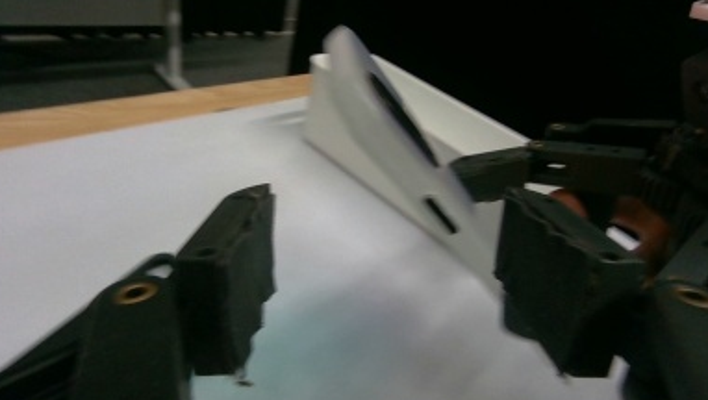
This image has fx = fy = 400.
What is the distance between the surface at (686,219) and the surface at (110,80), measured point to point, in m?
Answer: 1.977 metres
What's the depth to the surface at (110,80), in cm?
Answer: 167.4 centimetres
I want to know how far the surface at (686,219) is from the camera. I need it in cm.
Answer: 14.9 centimetres
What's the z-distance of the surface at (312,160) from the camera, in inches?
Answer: 17.5 inches
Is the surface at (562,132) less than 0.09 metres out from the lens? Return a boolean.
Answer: false
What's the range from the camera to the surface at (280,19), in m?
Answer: 2.569 metres
